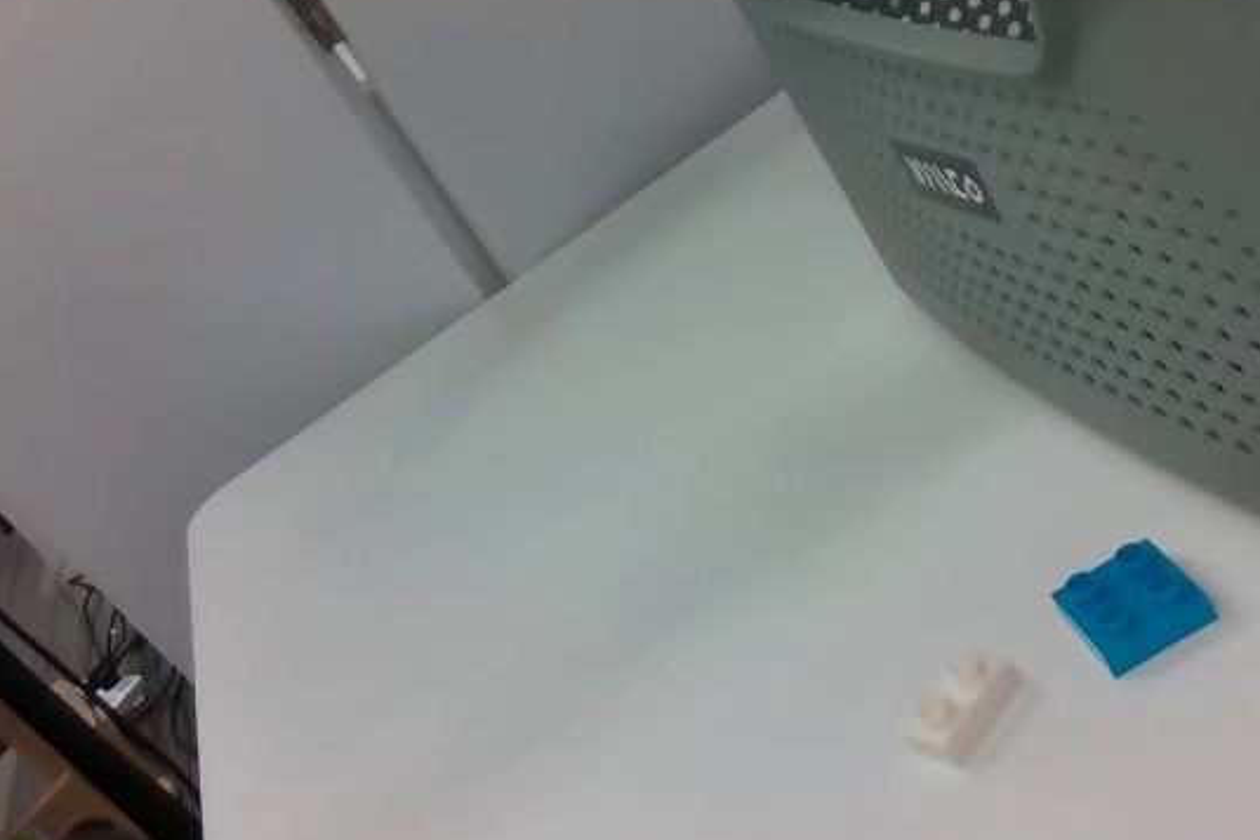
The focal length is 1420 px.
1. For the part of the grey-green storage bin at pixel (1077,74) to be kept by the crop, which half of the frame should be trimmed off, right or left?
left
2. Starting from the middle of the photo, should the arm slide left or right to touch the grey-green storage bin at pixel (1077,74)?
right
